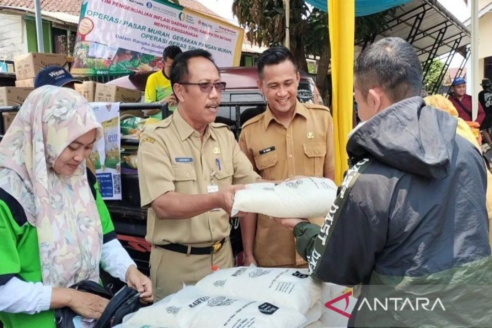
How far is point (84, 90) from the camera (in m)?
4.09
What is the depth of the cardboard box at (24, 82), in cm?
526.2
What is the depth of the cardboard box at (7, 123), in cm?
401.2
